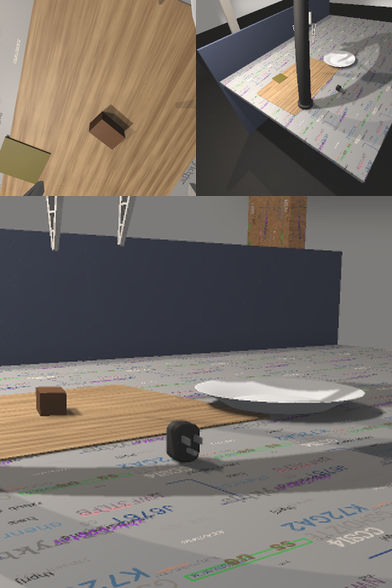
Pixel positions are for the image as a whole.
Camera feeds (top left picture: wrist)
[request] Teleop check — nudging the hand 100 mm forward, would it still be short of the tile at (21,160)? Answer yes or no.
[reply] Yes.
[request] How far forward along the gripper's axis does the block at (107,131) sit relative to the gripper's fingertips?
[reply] 186 mm.
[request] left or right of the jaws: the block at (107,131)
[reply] Left.
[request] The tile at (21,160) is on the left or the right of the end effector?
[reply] Left.
